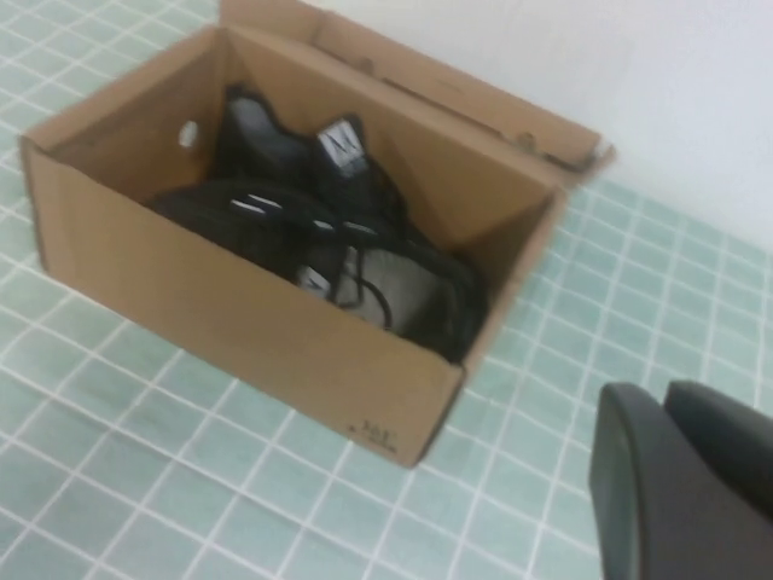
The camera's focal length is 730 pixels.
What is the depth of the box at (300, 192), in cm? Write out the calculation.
Actual span ~ 33.2 cm
Opposite edges: (106, 87), (508, 305)
Apparent span = sqrt((508 - 106)**2 + (305 - 87)**2) = 457 px
Distance = focal length * actual span / apparent span = 730 * 33.2 / 457 = 53.0 cm
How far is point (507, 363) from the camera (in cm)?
60.1
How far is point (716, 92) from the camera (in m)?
0.69
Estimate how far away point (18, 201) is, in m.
0.61
